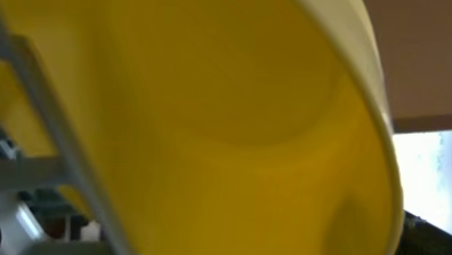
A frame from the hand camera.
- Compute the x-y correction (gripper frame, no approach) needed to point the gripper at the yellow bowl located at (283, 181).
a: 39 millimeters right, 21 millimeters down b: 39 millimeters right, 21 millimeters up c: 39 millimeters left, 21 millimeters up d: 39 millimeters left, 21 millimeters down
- a
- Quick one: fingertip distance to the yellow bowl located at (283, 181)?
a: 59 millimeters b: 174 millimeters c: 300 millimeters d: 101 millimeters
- a
